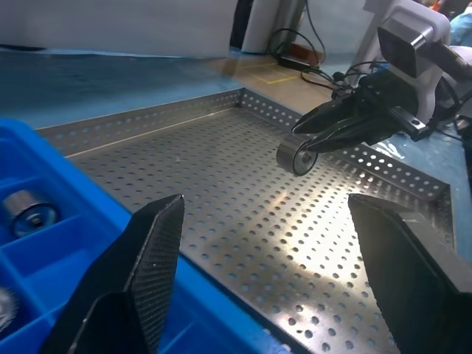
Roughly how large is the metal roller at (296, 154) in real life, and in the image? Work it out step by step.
Real size ≈ 3.1 cm
Opposite edges: (288, 170), (305, 138)
Apparent size = √((305 − 288)² + (170 − 138)²) = 36 px
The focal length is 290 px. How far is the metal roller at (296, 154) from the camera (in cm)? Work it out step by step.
Distance from the camera = focal length × real size / apparent size = 290 × 3.1 / 36 = 25.0 cm
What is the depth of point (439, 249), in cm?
6.6
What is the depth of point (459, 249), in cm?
34.4
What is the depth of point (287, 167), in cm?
25.2
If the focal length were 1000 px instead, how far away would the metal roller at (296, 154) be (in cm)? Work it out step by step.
Distance from the camera = focal length × real size / apparent size = 1000 × 3.1 / 36 = 86.1 cm
